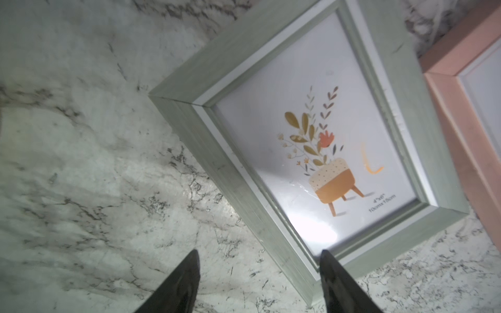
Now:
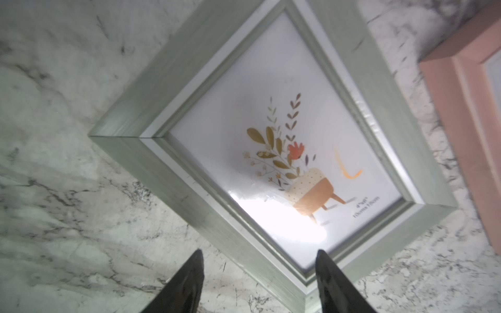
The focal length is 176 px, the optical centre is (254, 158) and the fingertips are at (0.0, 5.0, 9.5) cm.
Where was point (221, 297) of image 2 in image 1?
[230, 300]
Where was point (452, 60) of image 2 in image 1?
[425, 76]
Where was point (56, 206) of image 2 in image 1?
[86, 220]
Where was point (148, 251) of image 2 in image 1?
[164, 258]
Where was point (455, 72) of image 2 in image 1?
[430, 86]
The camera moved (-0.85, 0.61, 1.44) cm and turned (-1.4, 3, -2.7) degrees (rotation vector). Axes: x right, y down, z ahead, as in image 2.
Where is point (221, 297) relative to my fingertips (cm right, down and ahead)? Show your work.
Same point in image 1: (230, 300)
Lens distortion: small
Corrected for the turn = (230, 300) rotated by (1.4, -3, 2.7) degrees = (215, 293)
Shift in x = 215 - 221 = -6 px, too small to triangulate
Depth by eye ≈ 16.0 cm
Right of the camera ≈ -3.1 cm
Down from the camera ≈ 11.9 cm
From the fingertips = (right, down, depth) - fingertips = (-3.1, 11.9, 16.0) - (0.0, 5.0, 9.5) = (-3.1, 6.9, 6.5) cm
Would closing now pinch that exact spot? no
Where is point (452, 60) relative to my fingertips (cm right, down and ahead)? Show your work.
Same point in image 1: (425, 76)
Lens distortion: small
Corrected for the turn = (425, 76) rotated by (1.4, -3, 2.7) degrees = (413, 82)
Shift in x = 413 - 452 = -39 px
Pixels from centre = 413 - 254 = 159 px
Depth = (focal length · move right - pixels from centre · move ahead) / shift = (176 · (-0.85) - 159 · 1.44) / (-39) = (-149.6 - 228.96) / (-39) = -378.56 / (-39) = 9.7 cm
Right of the camera ≈ 11.0 cm
Down from the camera ≈ -5.1 cm
From the fingertips = (right, down, depth) - fingertips = (11.0, -5.1, 9.7) - (0.0, 5.0, 9.5) = (11.0, -10.1, 0.2) cm
Would closing now pinch that exact spot? no
